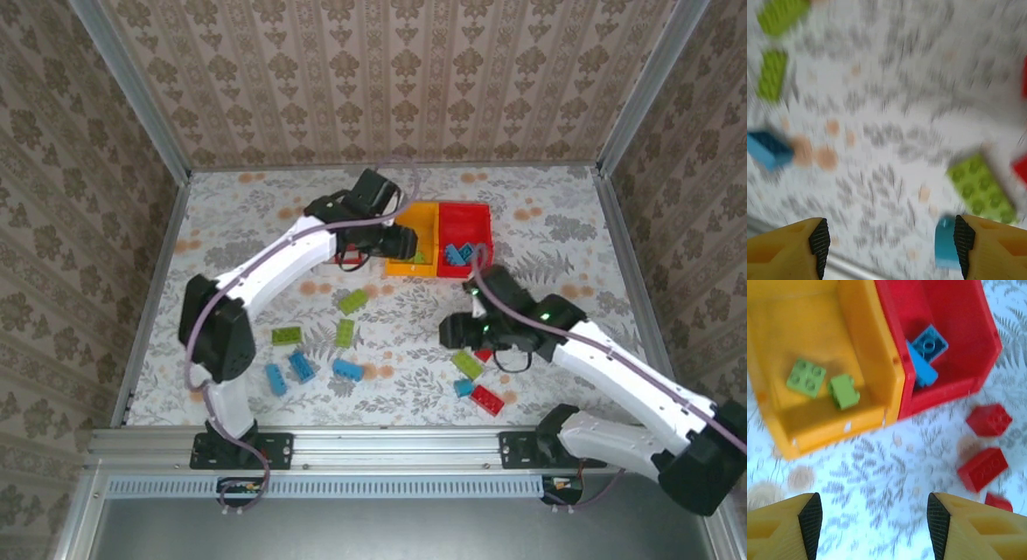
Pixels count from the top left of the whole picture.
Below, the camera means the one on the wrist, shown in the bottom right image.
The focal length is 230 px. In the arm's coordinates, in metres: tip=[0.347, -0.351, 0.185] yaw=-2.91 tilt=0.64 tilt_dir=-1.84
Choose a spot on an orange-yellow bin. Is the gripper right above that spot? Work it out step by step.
Orange-yellow bin: pixel (874, 356)
Where the gripper would land: (823, 466)
Gap right in the picture ≈ 0.042 m
Gap up in the picture ≈ 0.109 m
Picture right, in the arm's axes = (cos(yaw), sin(yaw)) = (cos(-2.91), sin(-2.91)) = (-0.973, -0.230)
Picture up, in the arm's axes = (-sin(yaw), cos(yaw)) = (0.230, -0.973)
Move = gap right × picture right + gap up × picture up = 0.042 × (-0.973, -0.230) + 0.109 × (0.230, -0.973) = (-0.016, -0.116) m
Goal = tip + move = (0.347, -0.351) + (-0.016, -0.116) = (0.331, -0.467) m
Distance to move = √((-0.016)² + (-0.116)²) = 0.117 m
Lined up (within 0.02 m)? 0.117 ≥ 0.02, so no
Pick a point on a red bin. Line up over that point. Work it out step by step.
Red bin: pixel (985, 327)
Where the gripper would land: (823, 466)
Gap right in the picture ≈ 0.161 m
Gap up in the picture ≈ 0.146 m
Picture right, in the arm's axes = (cos(yaw), sin(yaw)) = (cos(-2.91), sin(-2.91)) = (-0.973, -0.230)
Picture up, in the arm's axes = (-sin(yaw), cos(yaw)) = (0.230, -0.973)
Move = gap right × picture right + gap up × picture up = 0.161 × (-0.973, -0.230) + 0.146 × (0.230, -0.973) = (-0.123, -0.179) m
Goal = tip + move = (0.347, -0.351) + (-0.123, -0.179) = (0.224, -0.530) m
Distance to move = √((-0.123)² + (-0.179)²) = 0.217 m
Already lined up (within 0.02 m)? 0.217 ≥ 0.02, so no
